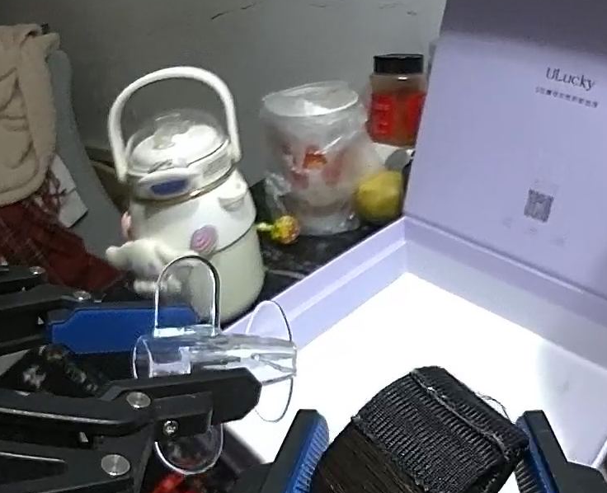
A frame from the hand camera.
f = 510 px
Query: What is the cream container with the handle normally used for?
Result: drinking
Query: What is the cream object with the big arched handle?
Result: a water bottle
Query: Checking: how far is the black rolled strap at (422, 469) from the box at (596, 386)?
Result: About 27.9 centimetres.
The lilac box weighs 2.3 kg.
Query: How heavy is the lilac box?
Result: 2.3 kg
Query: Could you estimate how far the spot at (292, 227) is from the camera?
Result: About 49.4 centimetres.
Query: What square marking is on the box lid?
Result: a QR code
